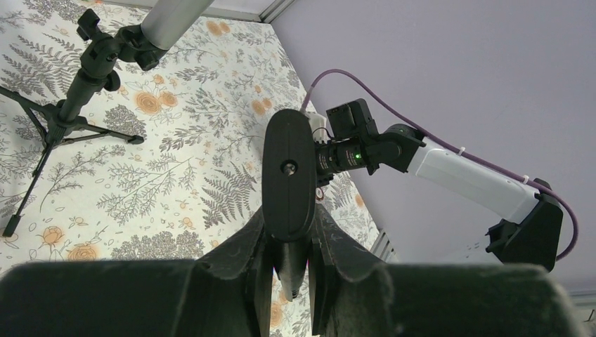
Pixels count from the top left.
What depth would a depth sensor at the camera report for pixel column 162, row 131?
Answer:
Somewhere near 0.487 m.
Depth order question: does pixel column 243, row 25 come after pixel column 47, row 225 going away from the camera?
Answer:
yep
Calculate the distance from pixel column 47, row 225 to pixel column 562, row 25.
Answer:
It comes to 0.916 m.
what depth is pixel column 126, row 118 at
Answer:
Approximately 0.449 m.
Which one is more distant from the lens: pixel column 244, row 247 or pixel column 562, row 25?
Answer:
That would be pixel column 562, row 25.
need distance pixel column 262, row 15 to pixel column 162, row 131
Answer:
Roughly 0.568 m in a straight line.
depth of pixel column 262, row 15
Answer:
About 0.880 m.
